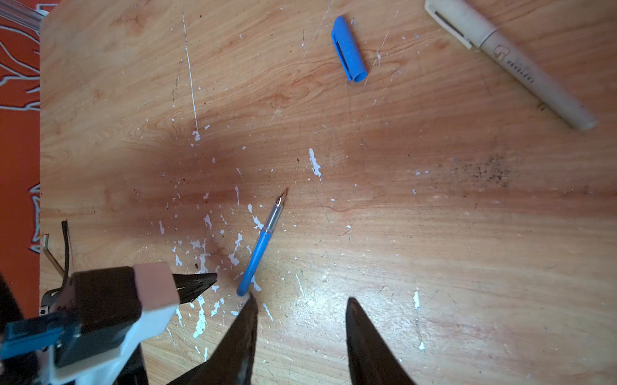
I'd like to know which is nearer the camera: the capped beige pen @ (511, 63) or pixel (427, 358).
Answer: the capped beige pen @ (511, 63)
I'd like to know which is nearer the camera: pixel (201, 209) or pixel (277, 48).
Answer: pixel (277, 48)
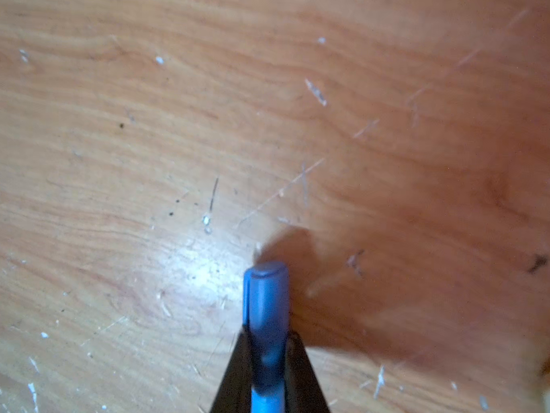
I'd like to know which is nearer the camera: pixel (540, 53) or pixel (292, 311).
Answer: pixel (540, 53)
I'd like to know which is nearer the camera: pixel (520, 91) or pixel (30, 66).
Answer: pixel (520, 91)
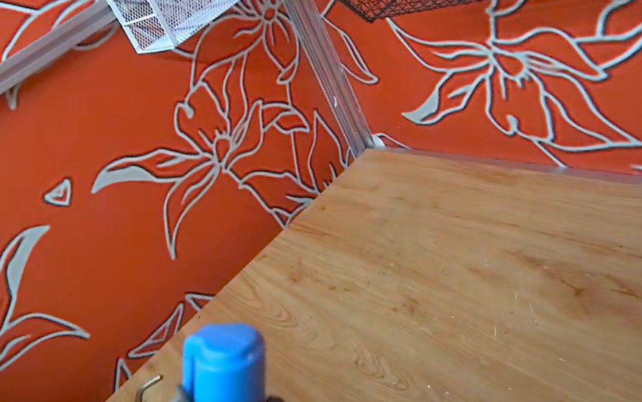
I'd like to know which is nearer the camera: pixel (158, 167) or the cap @ (223, 372).
Answer: the cap @ (223, 372)
I'd like to know which is nearer the camera: pixel (549, 330) or pixel (190, 95).
Answer: pixel (549, 330)
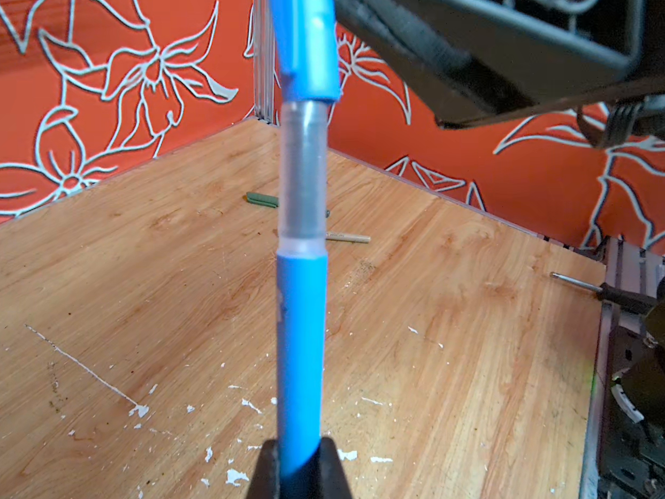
I'd like to know which is nearer the camera: the beige pen @ (348, 237) or the blue pen @ (302, 343).
Answer: the blue pen
I'd like to know which is nearer the camera: pixel (68, 325) or pixel (603, 1).
Answer: pixel (603, 1)
